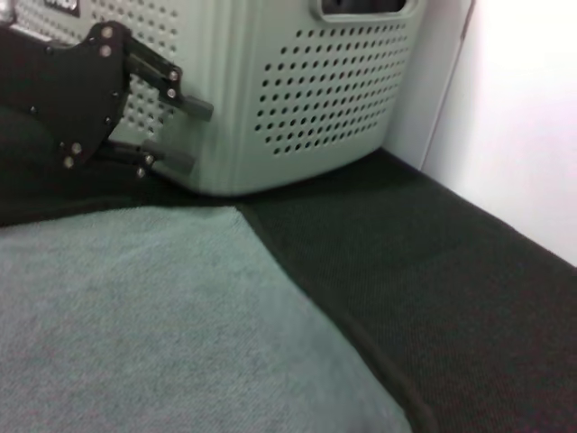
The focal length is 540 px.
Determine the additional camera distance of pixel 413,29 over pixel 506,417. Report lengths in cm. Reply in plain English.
I'd say 19.5cm.
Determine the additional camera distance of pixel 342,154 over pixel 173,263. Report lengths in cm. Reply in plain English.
I'd say 14.8cm.
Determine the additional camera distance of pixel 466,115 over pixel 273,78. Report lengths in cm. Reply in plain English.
I'd say 8.9cm.
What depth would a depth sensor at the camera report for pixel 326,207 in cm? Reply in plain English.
Close to 40.5cm.
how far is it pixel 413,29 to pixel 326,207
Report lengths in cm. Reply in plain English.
They're about 17.0cm apart.
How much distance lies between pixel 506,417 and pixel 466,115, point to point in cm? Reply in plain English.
Roughly 26.8cm.
